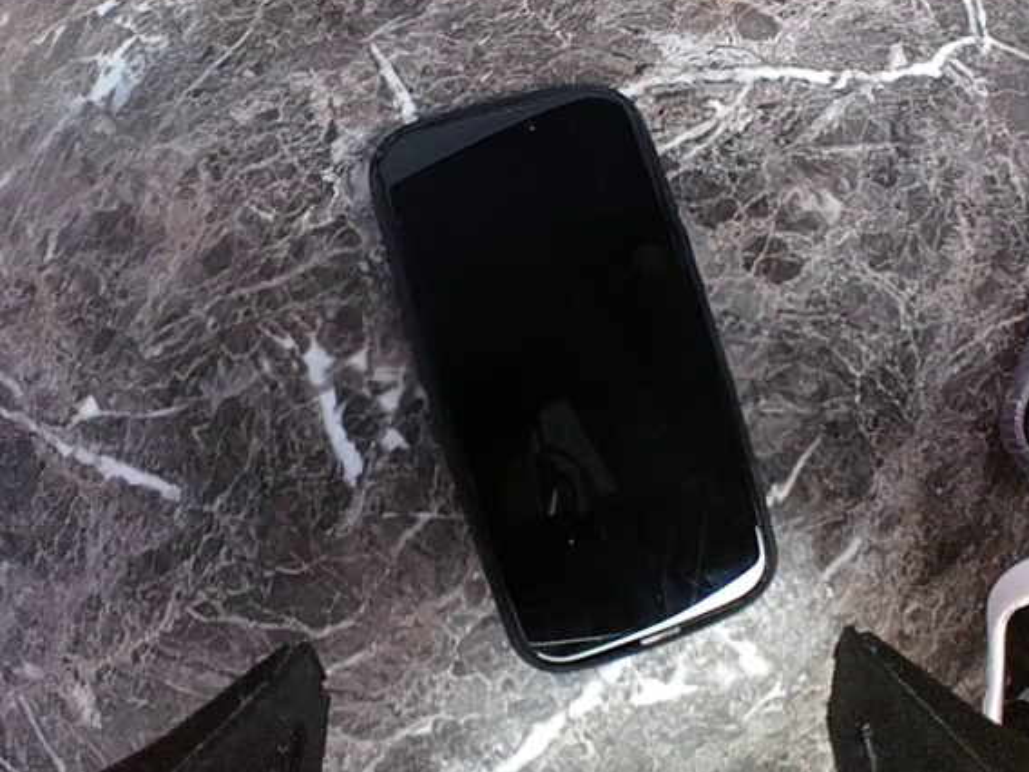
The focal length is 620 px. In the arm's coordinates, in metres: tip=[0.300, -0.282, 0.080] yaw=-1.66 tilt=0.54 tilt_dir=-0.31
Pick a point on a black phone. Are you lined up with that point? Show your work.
Black phone: pixel (564, 372)
Spot straight below the gripper: (548, 592)
Offset right in the image: about 0.005 m
Offset up in the image: about 0.056 m
Image right, in the arm's axes = (cos(yaw), sin(yaw)) = (cos(-1.66), sin(-1.66)) = (-0.089, -0.996)
Image up, in the arm's axes = (-sin(yaw), cos(yaw)) = (0.996, -0.089)
Move = offset right * image right + offset up * image up = 0.005 * (-0.089, -0.996) + 0.056 * (0.996, -0.089) = (0.055, -0.010) m
New position = tip + move = (0.300, -0.282) + (0.055, -0.010) = (0.355, -0.292) m
Length of the move = sqrt(0.055^2 + (-0.010)^2) = 0.056 m
Lined up (within 0.02 m)? 0.056 >= 0.02, so no
